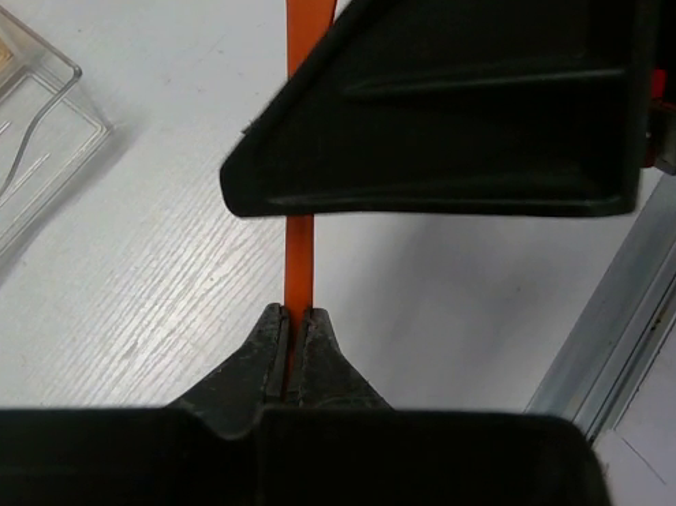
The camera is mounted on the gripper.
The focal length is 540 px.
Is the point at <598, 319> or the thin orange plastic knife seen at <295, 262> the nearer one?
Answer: The thin orange plastic knife seen at <295, 262>.
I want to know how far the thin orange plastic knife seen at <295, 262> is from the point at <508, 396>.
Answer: Around 227 mm.
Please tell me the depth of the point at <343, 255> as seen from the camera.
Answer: Around 325 mm.
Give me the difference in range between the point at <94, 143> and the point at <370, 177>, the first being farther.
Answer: Around 217 mm.
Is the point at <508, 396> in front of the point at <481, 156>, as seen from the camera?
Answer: No.
